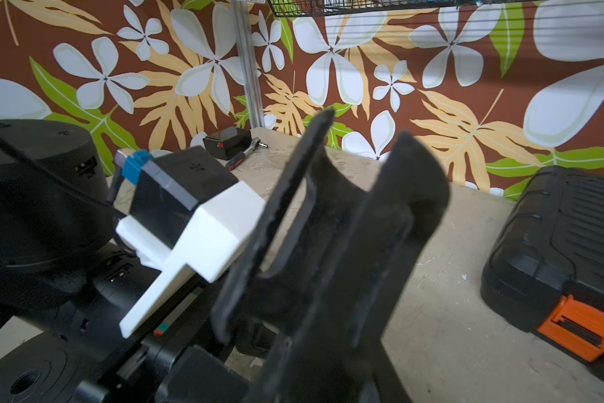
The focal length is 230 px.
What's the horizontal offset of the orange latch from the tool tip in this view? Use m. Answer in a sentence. I'd say 0.213 m to the right.
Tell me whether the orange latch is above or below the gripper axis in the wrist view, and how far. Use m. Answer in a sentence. Jog 0.086 m down.
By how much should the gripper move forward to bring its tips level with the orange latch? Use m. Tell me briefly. 0.063 m along the approach axis.
